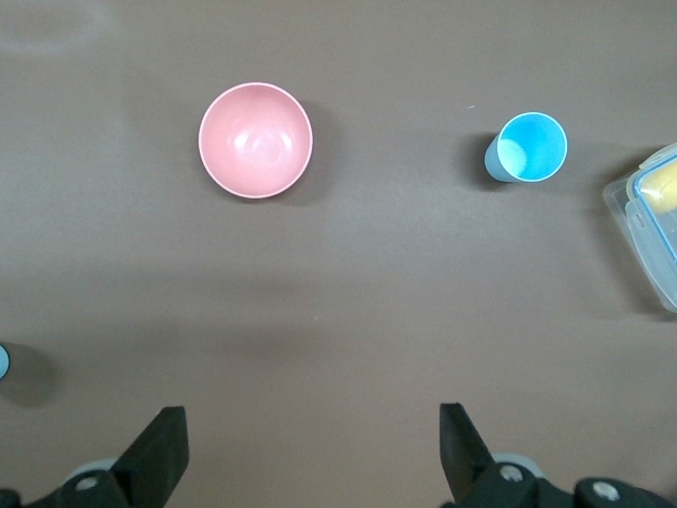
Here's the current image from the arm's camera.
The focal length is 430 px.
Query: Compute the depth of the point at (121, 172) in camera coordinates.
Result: about 56.0 centimeters
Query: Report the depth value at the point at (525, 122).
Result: about 48.3 centimeters
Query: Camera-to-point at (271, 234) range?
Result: about 55.6 centimeters
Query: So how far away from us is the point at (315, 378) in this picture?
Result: about 56.2 centimeters
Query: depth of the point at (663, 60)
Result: about 53.0 centimeters
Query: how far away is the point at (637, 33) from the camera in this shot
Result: about 52.9 centimeters
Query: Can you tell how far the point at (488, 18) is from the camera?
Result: about 53.6 centimeters
